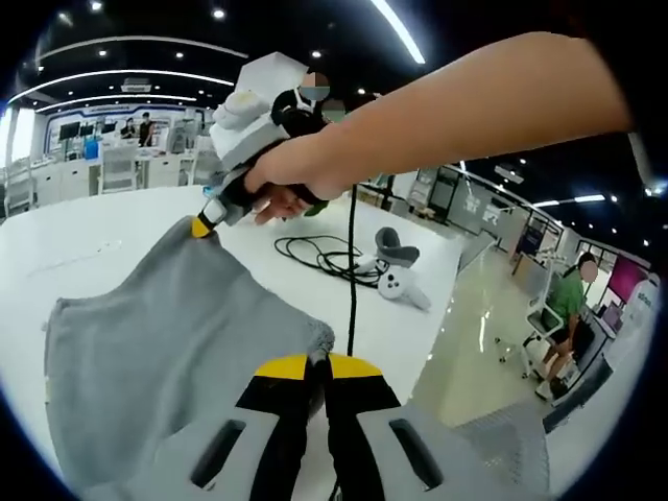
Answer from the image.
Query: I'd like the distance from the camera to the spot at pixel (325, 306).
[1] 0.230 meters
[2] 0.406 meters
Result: 2
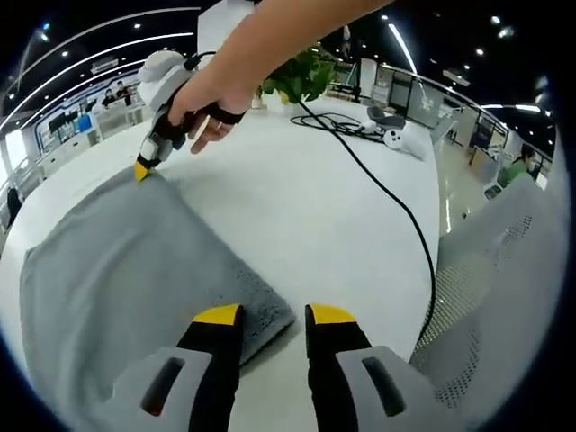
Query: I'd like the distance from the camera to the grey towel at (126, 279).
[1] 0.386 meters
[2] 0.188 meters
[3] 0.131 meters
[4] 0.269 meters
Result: 3
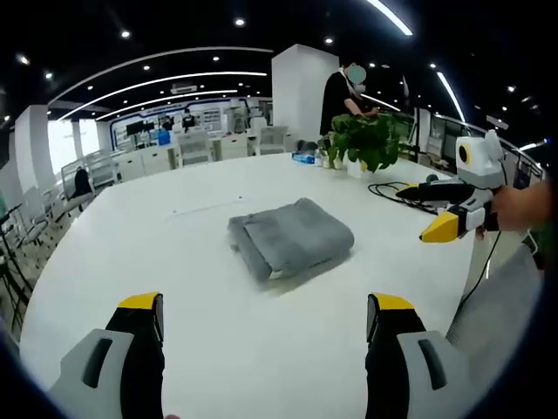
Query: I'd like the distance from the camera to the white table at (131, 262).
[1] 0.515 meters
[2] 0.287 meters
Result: 2
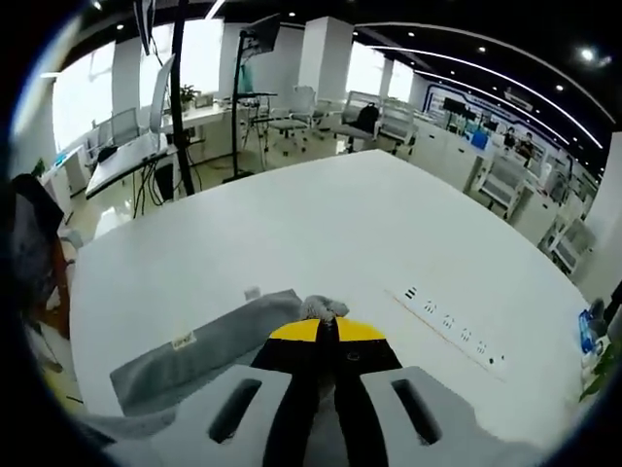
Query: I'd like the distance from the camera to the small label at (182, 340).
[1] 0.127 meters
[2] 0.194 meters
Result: 2
